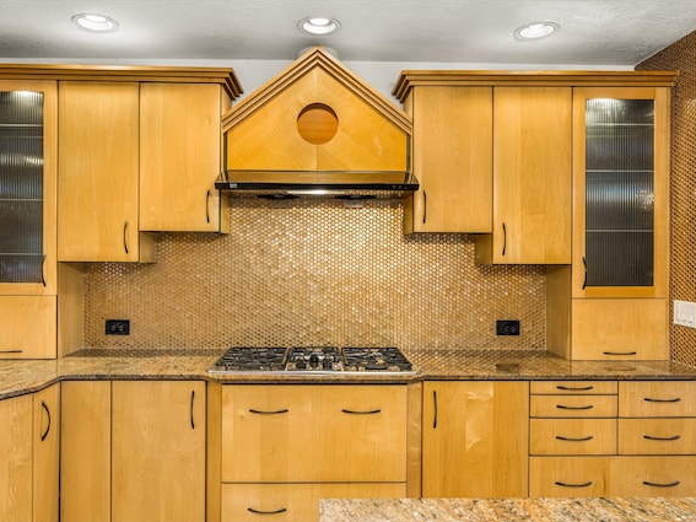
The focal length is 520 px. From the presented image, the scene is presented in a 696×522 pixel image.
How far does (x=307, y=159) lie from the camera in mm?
2672

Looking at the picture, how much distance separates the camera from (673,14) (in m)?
2.49

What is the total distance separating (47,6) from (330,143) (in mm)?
1448

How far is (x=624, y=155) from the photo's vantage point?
9.20ft

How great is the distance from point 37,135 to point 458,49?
2299mm

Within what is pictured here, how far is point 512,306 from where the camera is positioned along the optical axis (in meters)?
3.11

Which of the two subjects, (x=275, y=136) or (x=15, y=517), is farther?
(x=275, y=136)

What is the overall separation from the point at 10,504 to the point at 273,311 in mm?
1518

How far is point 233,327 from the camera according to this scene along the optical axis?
304 cm

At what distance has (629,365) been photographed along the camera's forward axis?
2706mm

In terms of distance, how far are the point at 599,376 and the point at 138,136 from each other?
2.56 metres

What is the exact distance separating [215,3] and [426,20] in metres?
1.01

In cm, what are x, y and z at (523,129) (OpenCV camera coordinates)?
(92, -69, 278)

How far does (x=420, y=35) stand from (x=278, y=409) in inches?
79.1

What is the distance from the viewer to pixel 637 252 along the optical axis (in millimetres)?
2803

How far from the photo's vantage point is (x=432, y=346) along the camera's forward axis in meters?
3.09

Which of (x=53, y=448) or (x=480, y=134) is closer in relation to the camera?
(x=53, y=448)

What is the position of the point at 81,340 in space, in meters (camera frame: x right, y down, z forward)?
(-1.55, 0.46, 2.98)

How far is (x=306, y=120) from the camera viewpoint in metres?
2.75

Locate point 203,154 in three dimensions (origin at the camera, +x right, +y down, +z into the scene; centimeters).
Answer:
(-75, -55, 269)

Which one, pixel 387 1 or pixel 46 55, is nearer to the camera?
pixel 387 1
